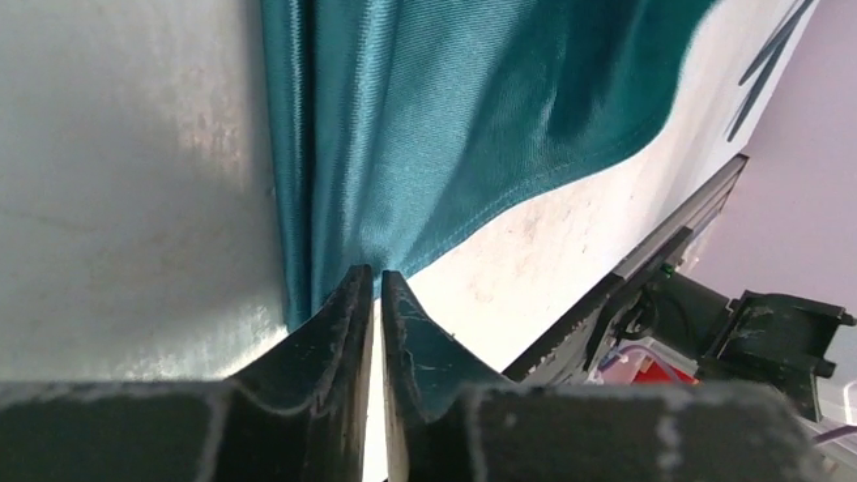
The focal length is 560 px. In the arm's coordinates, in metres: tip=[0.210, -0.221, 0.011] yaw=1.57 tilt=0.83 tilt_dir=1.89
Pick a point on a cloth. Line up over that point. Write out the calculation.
Cloth: pixel (481, 21)
Going straight down, the gripper lands at: (353, 270)
Gap right in the image ≈ 0.048 m
Gap up in the image ≈ 0.056 m
Image right, in the arm's axes = (cos(yaw), sin(yaw)) = (cos(1.57), sin(1.57)) = (0.001, 1.000)
Image up, in the arm's axes = (-sin(yaw), cos(yaw)) = (-1.000, 0.001)
Move = gap right · image right + gap up · image up = 0.048 · (0.001, 1.000) + 0.056 · (-1.000, 0.001) = (-0.056, 0.048) m
Target = tip + move = (0.210, -0.221) + (-0.056, 0.048) = (0.154, -0.173) m
Distance to move = √((-0.056)² + 0.048²) = 0.074 m
Lined up to begin with (within 0.02 m)? 0.074 ≥ 0.02, so no
